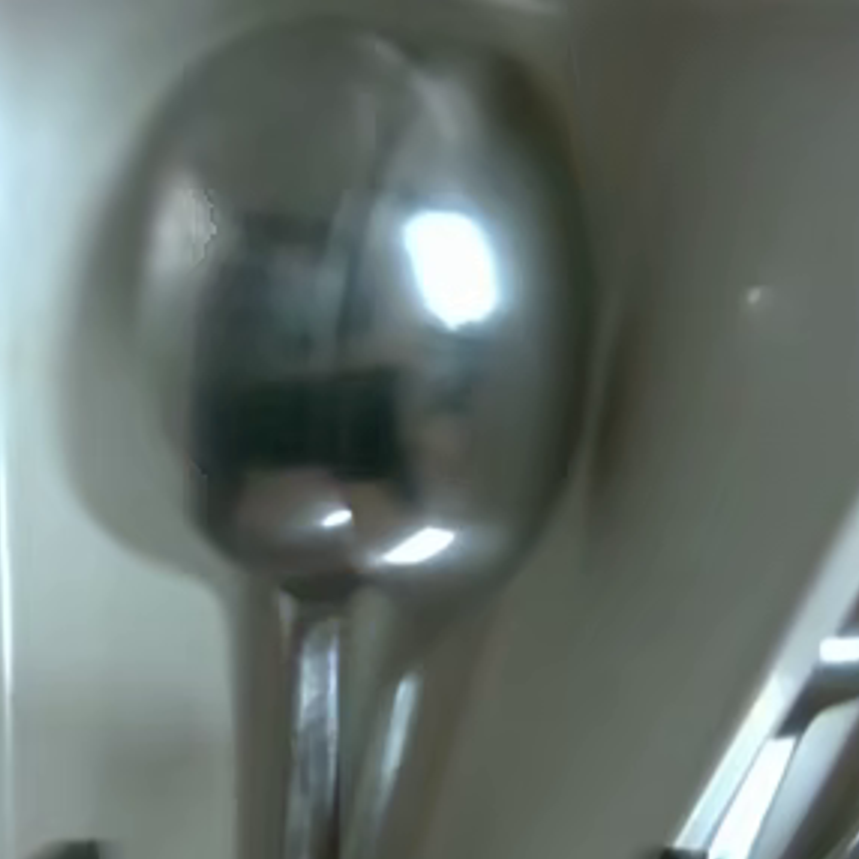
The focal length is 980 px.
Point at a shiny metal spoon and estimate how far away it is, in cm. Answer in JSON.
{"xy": [358, 307], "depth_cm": 11.1}
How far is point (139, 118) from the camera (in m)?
0.109
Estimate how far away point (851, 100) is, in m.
0.090
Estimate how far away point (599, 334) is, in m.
0.129
